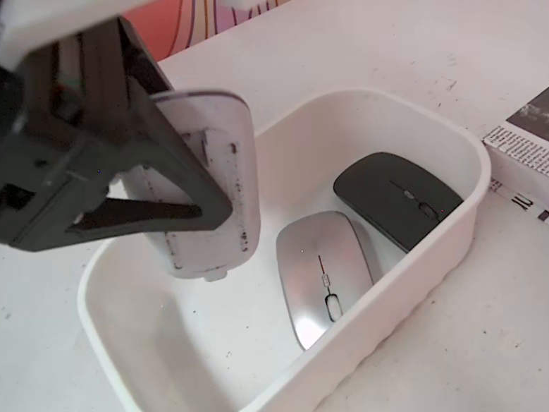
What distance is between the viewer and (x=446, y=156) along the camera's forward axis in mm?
323

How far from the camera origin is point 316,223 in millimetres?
349

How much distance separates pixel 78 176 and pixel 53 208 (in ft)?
0.055

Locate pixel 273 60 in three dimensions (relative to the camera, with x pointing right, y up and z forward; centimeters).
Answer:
(0.3, 15.9, 56.3)

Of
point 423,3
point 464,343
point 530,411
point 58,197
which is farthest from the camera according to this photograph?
point 423,3

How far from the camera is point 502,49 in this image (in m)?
0.457

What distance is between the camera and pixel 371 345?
273 millimetres

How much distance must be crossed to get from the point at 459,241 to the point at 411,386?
3.39 inches

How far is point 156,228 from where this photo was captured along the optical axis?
199 millimetres

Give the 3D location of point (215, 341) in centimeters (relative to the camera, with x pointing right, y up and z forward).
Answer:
(-3.6, -8.4, 32.4)

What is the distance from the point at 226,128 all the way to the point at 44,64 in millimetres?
70

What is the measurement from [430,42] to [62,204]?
17.53 inches

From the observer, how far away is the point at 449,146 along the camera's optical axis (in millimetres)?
319

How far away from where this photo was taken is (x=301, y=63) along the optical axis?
0.542 metres

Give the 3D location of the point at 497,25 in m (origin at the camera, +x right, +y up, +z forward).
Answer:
(0.247, 0.185, 0.489)

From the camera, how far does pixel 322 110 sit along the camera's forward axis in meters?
0.388

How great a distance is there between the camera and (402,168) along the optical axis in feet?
1.130

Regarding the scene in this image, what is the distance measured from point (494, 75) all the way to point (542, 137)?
14.7 cm

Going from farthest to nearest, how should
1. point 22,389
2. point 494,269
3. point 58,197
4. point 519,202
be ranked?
point 22,389, point 519,202, point 494,269, point 58,197

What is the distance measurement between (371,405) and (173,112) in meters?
0.183

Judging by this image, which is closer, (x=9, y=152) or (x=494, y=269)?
(x=9, y=152)

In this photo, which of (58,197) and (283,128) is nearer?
(58,197)

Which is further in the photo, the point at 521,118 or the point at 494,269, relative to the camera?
the point at 521,118
